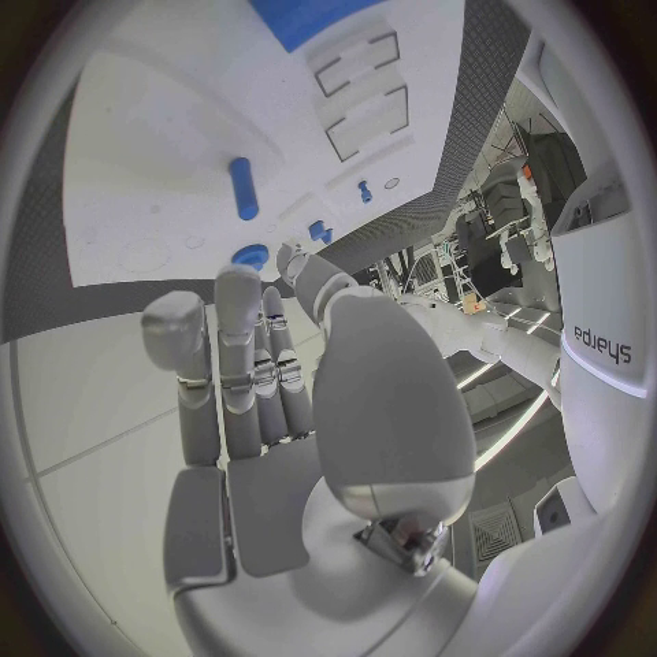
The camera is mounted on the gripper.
lens-to-pixel [375, 208] distance (metres) ... 0.28
additional distance pixel [481, 255] beyond pixel [186, 149] (metres) ... 1.80
pixel [178, 188] distance to camera (metres) ... 0.11
pixel [326, 122] depth from viewpoint (metres) ... 0.11
pixel [336, 122] depth estimate (metres) ... 0.11
spatial distance pixel [326, 122] to pixel [186, 149] (metres) ... 0.10
pixel [184, 241] depth from viewpoint (metres) ... 0.17
straight-line distance pixel [375, 208] to pixel [481, 255] (metres) ... 2.69
